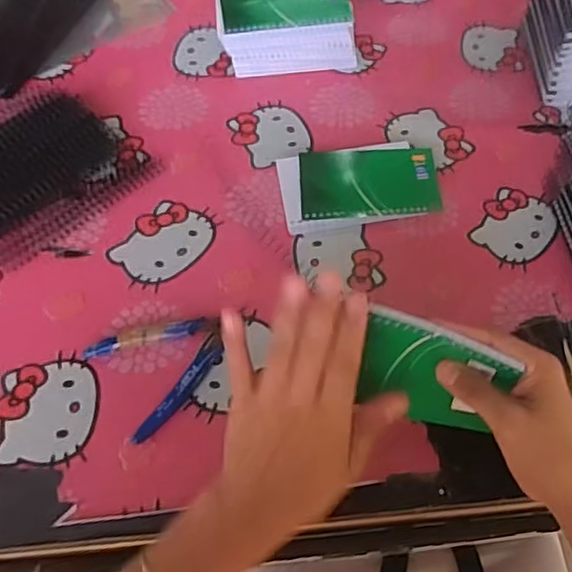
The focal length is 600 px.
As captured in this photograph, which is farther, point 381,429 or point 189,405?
point 189,405

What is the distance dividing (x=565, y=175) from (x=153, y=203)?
377mm

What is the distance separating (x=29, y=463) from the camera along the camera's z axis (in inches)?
18.79

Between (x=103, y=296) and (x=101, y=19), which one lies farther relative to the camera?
(x=101, y=19)

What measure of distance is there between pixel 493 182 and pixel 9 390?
449 millimetres

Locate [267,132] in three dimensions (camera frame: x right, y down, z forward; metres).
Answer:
(-0.015, -0.158, 0.619)

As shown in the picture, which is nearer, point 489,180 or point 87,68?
point 489,180

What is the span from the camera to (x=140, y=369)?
50.5 centimetres

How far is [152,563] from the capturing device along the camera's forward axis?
389 mm

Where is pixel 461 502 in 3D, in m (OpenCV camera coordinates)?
(0.129, 0.156, 0.431)

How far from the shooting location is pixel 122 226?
575mm

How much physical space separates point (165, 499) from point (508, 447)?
0.800ft

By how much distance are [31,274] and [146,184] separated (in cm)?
12.4

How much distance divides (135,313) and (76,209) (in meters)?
0.13

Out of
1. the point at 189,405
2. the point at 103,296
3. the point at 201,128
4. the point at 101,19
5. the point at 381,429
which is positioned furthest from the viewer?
the point at 101,19

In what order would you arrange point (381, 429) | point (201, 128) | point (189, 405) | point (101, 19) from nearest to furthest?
point (381, 429), point (189, 405), point (201, 128), point (101, 19)

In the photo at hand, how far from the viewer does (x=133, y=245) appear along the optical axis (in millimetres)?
564

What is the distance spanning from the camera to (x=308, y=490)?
1.295 ft

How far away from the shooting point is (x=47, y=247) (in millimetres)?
569

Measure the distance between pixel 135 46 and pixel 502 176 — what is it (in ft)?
1.41

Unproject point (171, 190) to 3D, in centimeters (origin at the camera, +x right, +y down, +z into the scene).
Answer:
(-10.1, -9.1, 59.0)

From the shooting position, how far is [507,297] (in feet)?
1.66

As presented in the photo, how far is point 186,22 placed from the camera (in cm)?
71.3
